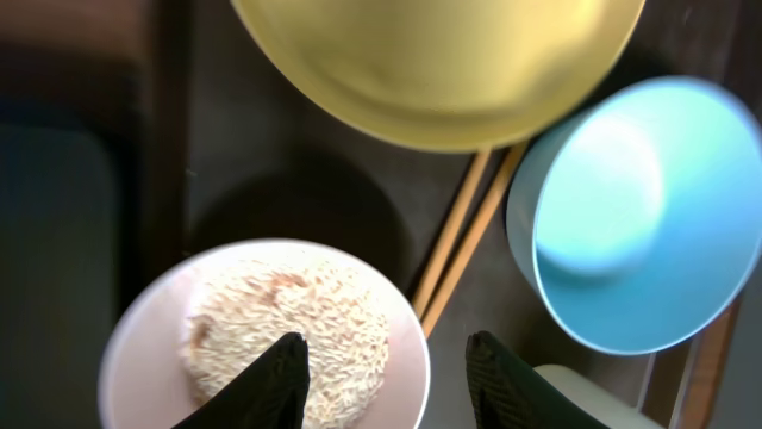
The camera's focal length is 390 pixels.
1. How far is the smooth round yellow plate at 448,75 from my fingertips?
13.1 centimeters.
